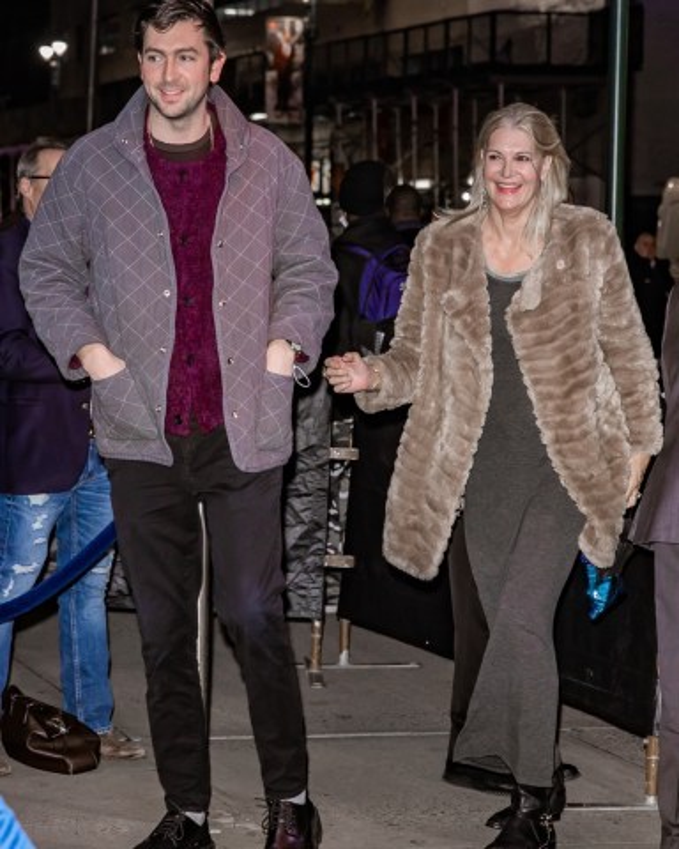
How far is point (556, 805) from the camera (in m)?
6.004
